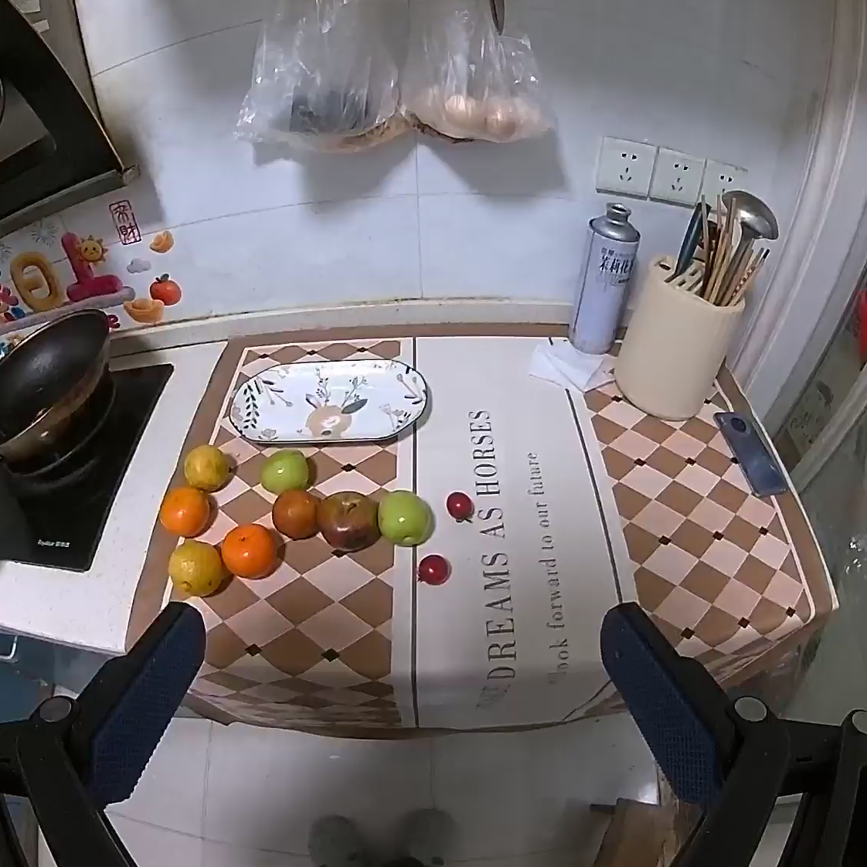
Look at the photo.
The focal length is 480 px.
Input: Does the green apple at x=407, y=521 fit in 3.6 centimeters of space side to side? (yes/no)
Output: no
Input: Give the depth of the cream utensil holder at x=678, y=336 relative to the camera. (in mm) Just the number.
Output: 523
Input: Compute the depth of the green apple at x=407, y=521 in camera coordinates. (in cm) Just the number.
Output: 50.2
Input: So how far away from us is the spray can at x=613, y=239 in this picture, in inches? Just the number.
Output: 22.0
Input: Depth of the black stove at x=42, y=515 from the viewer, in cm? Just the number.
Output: 56.9
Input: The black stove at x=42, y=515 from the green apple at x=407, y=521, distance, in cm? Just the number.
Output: 55.2
